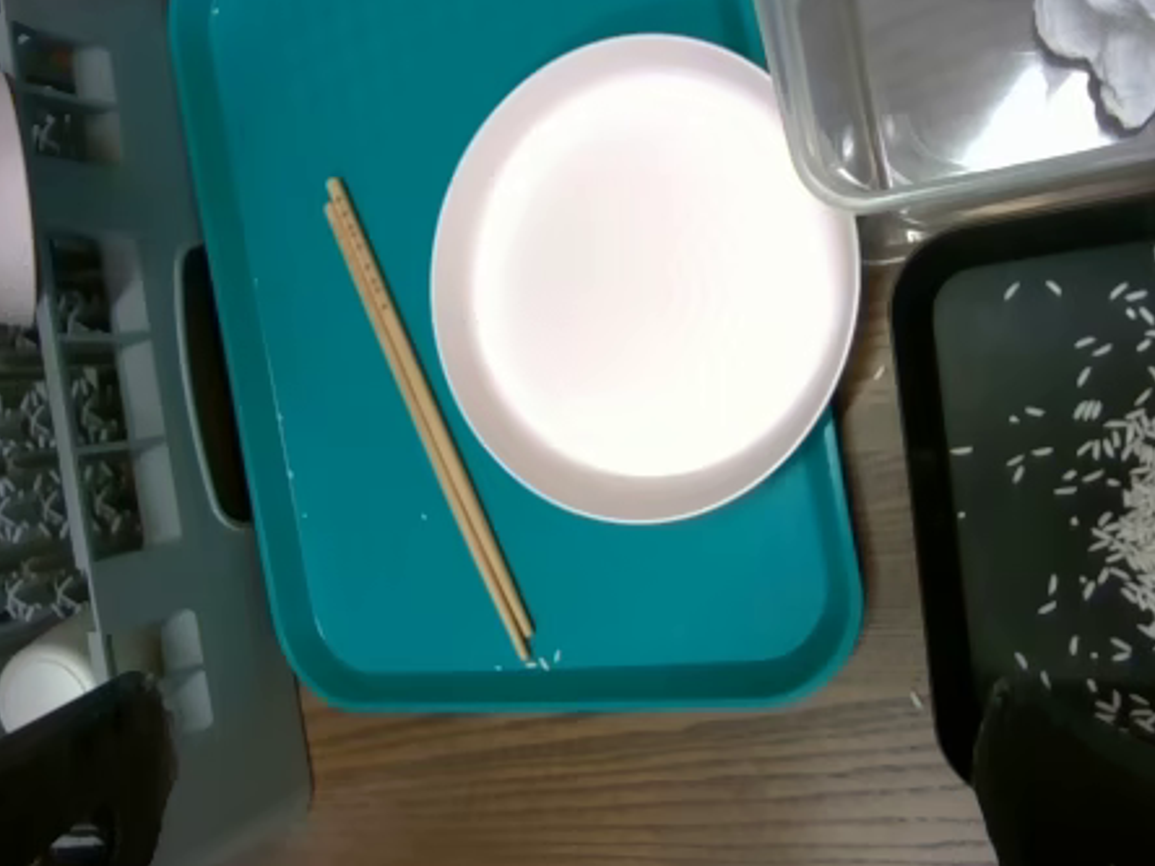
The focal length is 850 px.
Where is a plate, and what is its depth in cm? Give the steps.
Position in the image: (649, 269)
Edge pixels: (521, 86), (756, 485)
Size in the image = √((756 − 521)² + (485 − 86)²) = 463 px
Actual size ≈ 18.9 cm
Distance = focal length × actual size / size in the image = 850 × 18.9 / 463 = 34.7 cm
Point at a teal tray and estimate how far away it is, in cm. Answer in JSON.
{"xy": [355, 50], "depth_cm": 40.9}
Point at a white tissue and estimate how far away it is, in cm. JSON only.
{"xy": [1140, 9], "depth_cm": 22.7}
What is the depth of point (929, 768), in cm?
31.4
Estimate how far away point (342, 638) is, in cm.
44.3
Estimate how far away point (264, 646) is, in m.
0.450
